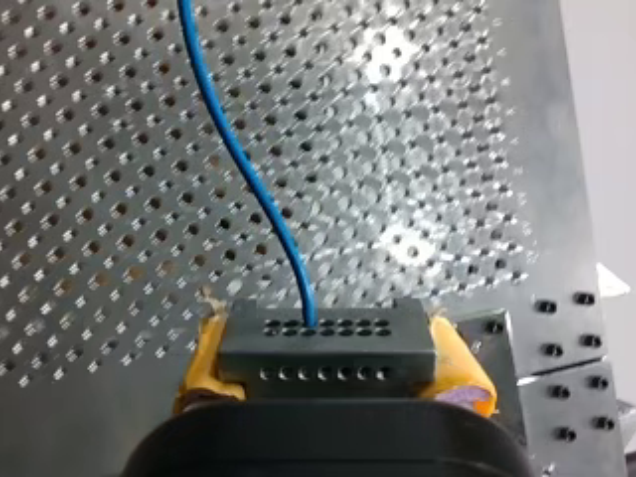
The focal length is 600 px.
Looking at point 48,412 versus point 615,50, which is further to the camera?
point 615,50

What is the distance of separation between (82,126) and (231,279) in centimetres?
12.8

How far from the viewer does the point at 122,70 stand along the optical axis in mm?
366

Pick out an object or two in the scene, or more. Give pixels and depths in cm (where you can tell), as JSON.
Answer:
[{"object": "blue cable", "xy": [241, 158]}, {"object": "dark grey connector block", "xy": [326, 344], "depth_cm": 11.0}]

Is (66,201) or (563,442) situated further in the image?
(563,442)

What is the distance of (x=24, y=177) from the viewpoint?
357mm

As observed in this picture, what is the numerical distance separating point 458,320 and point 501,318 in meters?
0.031

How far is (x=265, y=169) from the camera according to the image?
15.03 inches

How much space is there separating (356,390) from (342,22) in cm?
32.6

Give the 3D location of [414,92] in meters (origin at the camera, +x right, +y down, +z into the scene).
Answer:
(0.064, -0.096, 0.399)

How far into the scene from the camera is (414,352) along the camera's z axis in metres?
0.109

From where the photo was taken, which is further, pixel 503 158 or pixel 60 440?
pixel 503 158

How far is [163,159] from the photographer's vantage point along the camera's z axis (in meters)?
0.370

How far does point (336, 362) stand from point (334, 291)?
281mm

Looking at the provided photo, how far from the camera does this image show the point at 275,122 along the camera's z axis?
38.4 cm

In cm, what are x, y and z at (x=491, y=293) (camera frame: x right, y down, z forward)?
(11.9, 3.7, 40.9)

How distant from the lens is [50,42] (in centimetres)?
35.8

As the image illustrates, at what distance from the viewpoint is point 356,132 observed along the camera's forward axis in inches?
15.42
